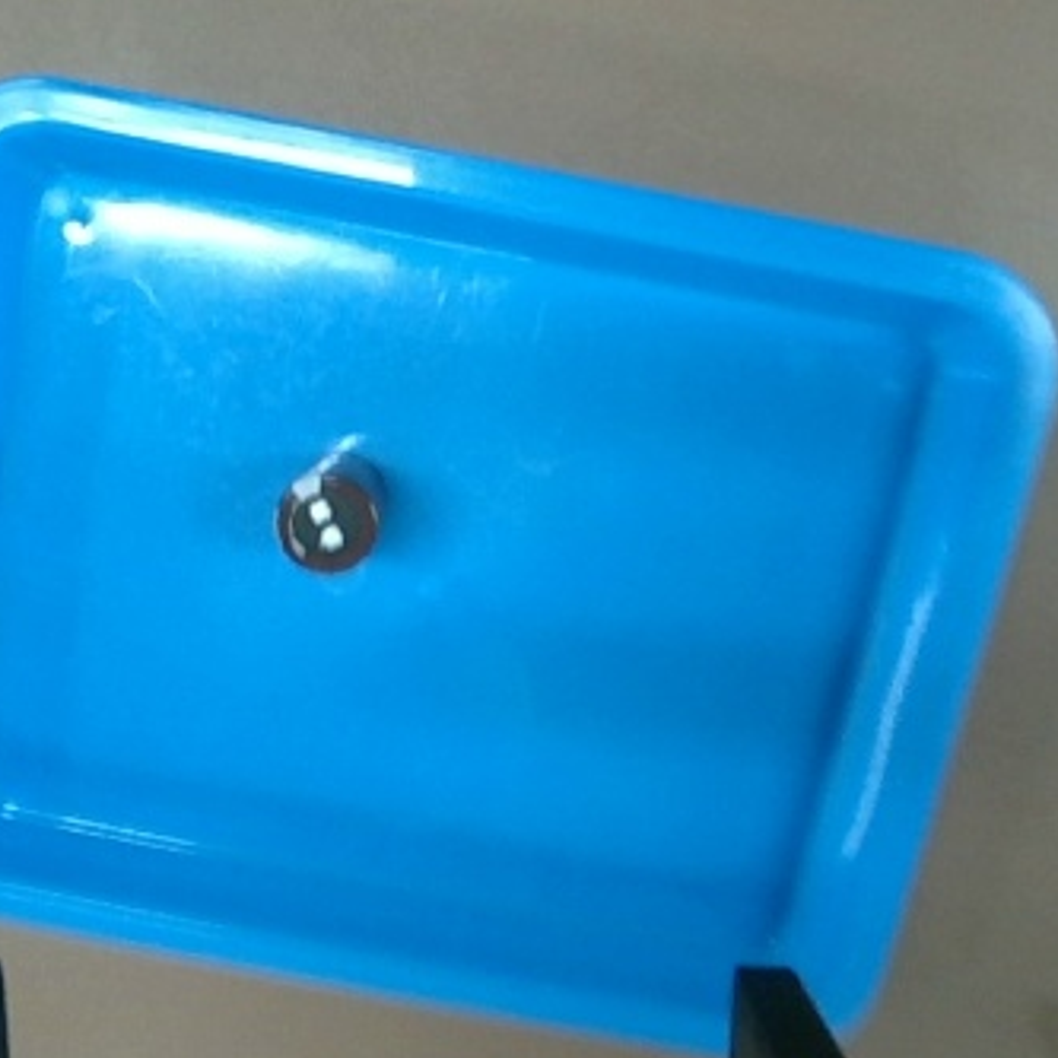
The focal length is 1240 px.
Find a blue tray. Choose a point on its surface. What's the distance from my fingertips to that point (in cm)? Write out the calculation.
Where the fingertips would meet: pixel (368, 1035), depth ≈ 16.4 cm
Blue tray: pixel (602, 745), depth ≈ 41.4 cm
Ahead = object depth - fingertip depth = 41.4 - 16.4 = 25.0 cm
Right of the fingertips ≈ 6.3 cm
Down from the fingertips ≈ -0.3 cm
Distance = sqrt(ahead^2 + right^2 + down^2) = sqrt(25.0^2 + 6.3^2 + (-0.3)^2) = 25.8 cm
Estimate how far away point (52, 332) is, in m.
0.389
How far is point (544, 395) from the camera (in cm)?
38.8
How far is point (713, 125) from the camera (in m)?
0.368
